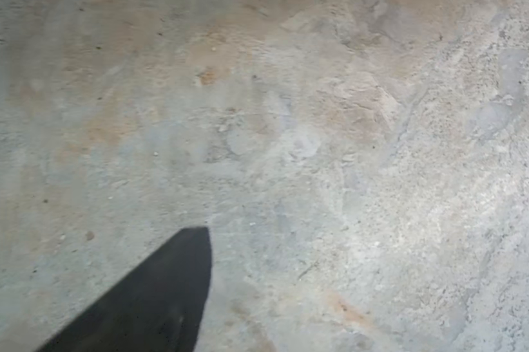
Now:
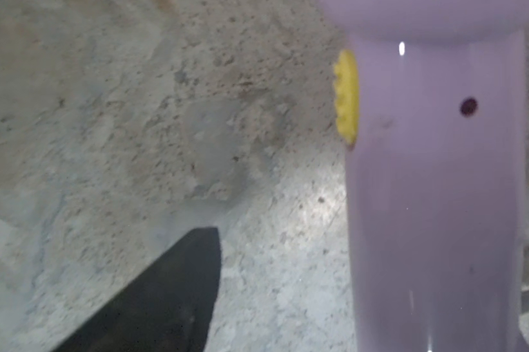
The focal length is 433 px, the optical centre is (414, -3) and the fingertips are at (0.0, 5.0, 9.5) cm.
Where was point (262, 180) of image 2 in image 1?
out of view
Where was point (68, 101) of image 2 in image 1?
[444, 38]
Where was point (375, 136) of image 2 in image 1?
out of view
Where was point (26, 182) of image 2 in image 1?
[412, 78]
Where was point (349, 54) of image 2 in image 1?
out of view
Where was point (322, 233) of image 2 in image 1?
out of view
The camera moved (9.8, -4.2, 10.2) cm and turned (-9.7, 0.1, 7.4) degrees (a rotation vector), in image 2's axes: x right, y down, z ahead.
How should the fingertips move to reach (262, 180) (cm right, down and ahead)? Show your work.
In image 1: out of view, so can't triangulate
Estimated depth: about 11.1 cm
Right of the camera: about -3.9 cm
Down from the camera: about 4.4 cm
Offset = (right, down, depth) - fingertips = (-3.9, 4.4, 11.1) - (0.0, 5.0, 9.5) = (-3.9, -0.6, 1.6) cm
Would the fingertips close on that exact spot? no
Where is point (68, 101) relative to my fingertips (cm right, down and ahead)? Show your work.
In image 1: (444, 38)
Lens distortion: small
With the camera's turn undone = (444, 38) rotated by (9.7, -0.1, -7.4) degrees = (444, -39)
Disparity in x = 444 - 68 = 376 px
Pixels from centre = 444 - 414 = 30 px
Depth = (focal length * move right - pixels from centre * move ahead) / disparity = (433 * 9.8 - 30 * 10.2) / 376 = (4243.4 - 306) / 376 = 3937.4 / 376 = 10.5 cm
Right of the camera = (x - centre x) * depth / focal length = (68 - 414) * 10.5 / 433 = -8.4 cm
Down from the camera = (y - centre y) * depth / focal length = (101 - (-3)) * 10.5 / 433 = 2.5 cm
Offset = (right, down, depth) - fingertips = (-8.4, 2.5, 10.5) - (0.0, 5.0, 9.5) = (-8.4, -2.5, 1.0) cm
Would the fingertips close on that exact spot? no
